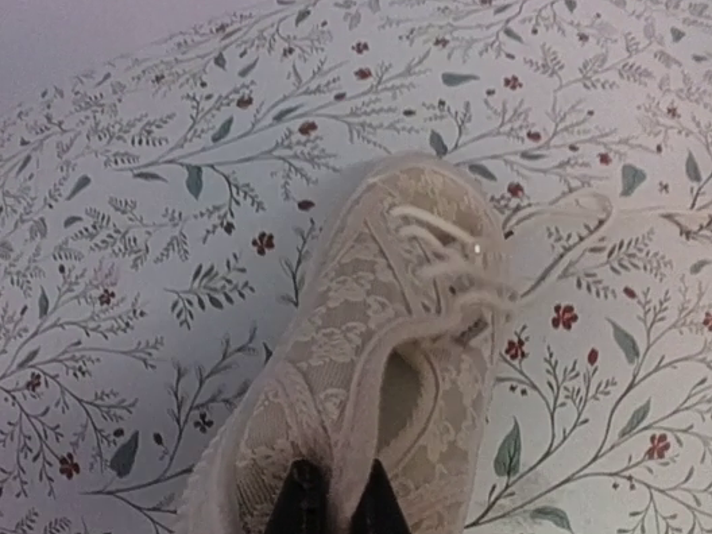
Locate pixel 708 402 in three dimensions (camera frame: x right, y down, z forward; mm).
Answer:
(208, 82, 210)

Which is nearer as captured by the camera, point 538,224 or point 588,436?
point 588,436

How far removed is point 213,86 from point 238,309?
0.233 metres

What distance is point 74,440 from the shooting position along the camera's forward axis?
0.257 meters

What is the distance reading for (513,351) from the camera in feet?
0.814

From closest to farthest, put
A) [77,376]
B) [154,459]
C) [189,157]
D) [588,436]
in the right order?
[588,436] → [154,459] → [77,376] → [189,157]

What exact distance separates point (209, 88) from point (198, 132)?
6.0 cm

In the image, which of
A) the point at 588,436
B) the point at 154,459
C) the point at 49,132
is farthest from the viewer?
the point at 49,132

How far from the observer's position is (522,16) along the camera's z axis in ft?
1.255

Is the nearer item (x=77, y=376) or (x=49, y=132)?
(x=77, y=376)

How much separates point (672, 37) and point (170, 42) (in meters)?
0.546

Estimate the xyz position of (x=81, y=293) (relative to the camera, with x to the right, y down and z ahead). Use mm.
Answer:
(-211, 22, 311)

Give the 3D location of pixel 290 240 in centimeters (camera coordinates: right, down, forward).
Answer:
(-4.3, -1.7, 30.3)

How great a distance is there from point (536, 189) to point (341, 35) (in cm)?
24.3

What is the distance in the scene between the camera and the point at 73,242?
0.337 meters

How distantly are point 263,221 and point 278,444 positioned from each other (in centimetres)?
23.7

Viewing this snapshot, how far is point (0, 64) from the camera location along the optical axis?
0.415m

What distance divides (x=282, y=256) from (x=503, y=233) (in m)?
0.143

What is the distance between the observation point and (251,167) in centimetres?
33.9

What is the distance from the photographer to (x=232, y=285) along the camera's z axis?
0.294m

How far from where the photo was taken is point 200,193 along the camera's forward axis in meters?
0.336

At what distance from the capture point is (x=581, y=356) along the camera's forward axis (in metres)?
0.239

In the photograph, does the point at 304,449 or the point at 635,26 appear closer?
the point at 304,449
